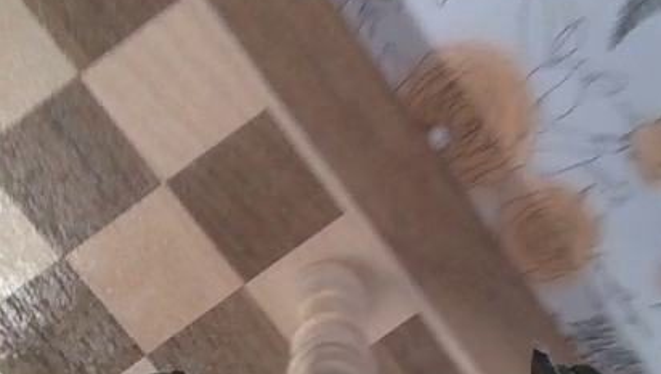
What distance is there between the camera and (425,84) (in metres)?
0.182

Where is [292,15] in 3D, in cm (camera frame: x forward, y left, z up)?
(15.4, 0.8, 3.9)

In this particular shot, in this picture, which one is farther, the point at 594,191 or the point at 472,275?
the point at 594,191

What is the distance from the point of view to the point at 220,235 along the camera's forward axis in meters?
0.164

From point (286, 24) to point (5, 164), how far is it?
0.071 m

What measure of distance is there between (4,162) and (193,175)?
0.140 ft

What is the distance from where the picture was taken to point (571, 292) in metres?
0.195

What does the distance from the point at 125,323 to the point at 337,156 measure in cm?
6.4

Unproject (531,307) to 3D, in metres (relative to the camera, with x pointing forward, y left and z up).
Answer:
(0.169, -0.050, -0.030)

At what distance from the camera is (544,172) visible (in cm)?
18.8

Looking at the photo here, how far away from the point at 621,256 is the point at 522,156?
0.042 meters

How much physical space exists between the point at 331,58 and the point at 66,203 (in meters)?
0.069

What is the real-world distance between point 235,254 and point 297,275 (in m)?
0.016

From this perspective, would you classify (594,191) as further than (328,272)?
Yes

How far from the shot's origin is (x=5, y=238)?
0.534ft

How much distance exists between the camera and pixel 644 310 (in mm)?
196

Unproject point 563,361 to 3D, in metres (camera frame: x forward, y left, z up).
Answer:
(0.173, -0.059, -0.044)

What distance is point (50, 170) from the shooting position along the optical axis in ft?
0.525

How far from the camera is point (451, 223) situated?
0.165 m

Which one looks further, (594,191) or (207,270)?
(594,191)

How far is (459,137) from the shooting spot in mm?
185
